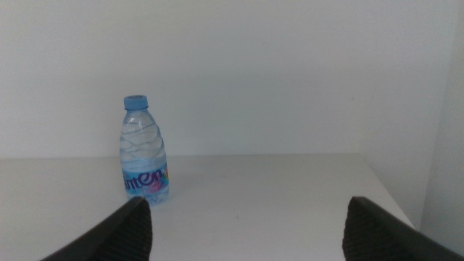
Must the jaws be moved left so they line up with the bottle at (x=142, y=154)? -> Yes
Depth reading at the bottle at (x=142, y=154)? Answer in inches. Just the number. -> 18.3
